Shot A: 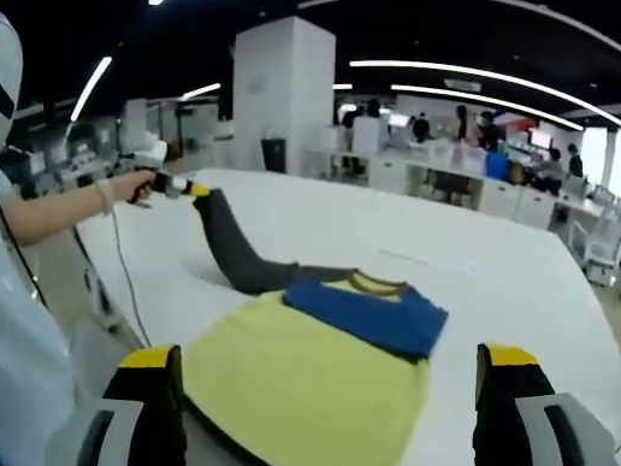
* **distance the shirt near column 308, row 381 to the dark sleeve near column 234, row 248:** 12 inches.
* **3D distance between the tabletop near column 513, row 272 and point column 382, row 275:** 16 inches.
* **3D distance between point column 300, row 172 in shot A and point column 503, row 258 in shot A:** 111 inches.
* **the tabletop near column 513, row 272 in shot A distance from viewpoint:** 21 inches.
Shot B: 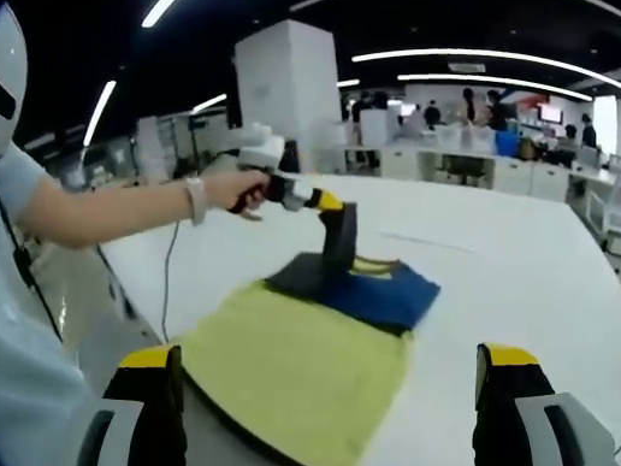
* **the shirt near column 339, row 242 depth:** 16 inches.
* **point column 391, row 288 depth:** 18 inches.
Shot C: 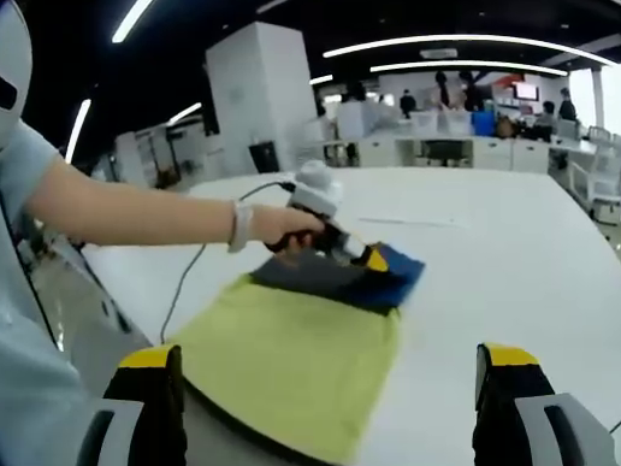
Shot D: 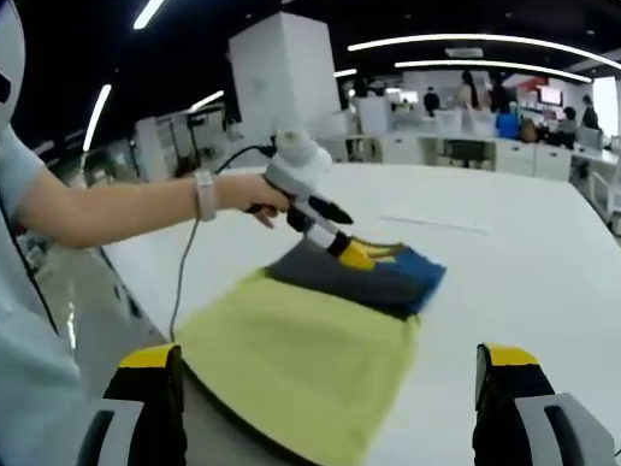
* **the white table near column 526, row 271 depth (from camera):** 14 inches.
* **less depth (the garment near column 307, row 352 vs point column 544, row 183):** The garment near column 307, row 352.
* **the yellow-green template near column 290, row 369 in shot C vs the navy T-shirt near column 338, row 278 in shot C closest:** The yellow-green template.
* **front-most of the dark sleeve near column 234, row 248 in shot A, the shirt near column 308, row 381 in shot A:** The shirt.
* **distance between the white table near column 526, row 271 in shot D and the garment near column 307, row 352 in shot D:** 17 inches.
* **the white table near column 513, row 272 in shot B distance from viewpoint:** 17 inches.
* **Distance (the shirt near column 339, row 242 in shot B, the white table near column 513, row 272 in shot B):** 16 inches.
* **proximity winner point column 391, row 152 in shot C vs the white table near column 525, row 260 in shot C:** The white table near column 525, row 260 in shot C.
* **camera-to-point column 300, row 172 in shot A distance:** 126 inches.
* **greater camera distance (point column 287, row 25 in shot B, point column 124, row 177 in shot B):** Point column 124, row 177 in shot B.
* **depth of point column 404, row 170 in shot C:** 44 inches.
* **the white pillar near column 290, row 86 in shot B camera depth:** 108 inches.
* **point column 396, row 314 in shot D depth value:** 14 inches.
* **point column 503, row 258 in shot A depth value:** 24 inches.
